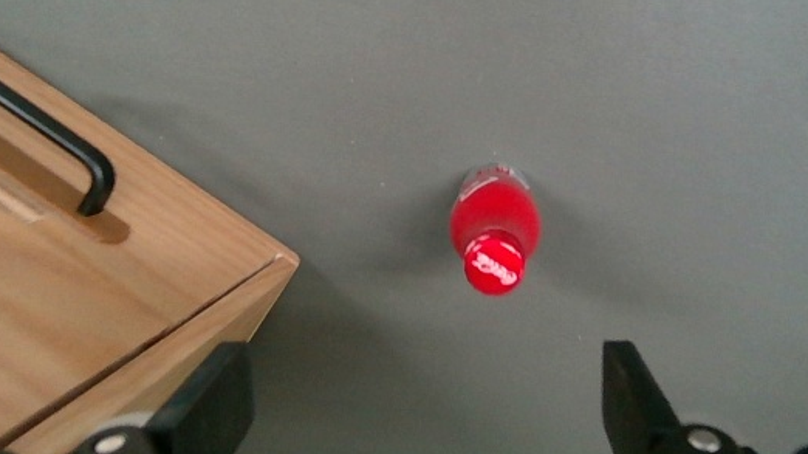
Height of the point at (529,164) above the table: 0.0 in
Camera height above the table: 17.4 in
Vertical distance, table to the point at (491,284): 7.3 in
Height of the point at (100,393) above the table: 9.0 in
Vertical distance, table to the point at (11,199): 6.2 in
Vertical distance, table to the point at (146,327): 7.1 in
